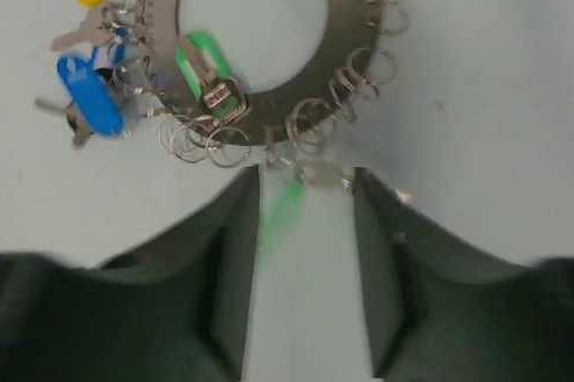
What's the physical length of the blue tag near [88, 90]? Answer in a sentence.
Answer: I'd say 54 mm.
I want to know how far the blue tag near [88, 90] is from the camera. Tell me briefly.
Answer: 251 mm.
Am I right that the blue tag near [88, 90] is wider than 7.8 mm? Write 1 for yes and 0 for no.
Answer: 1
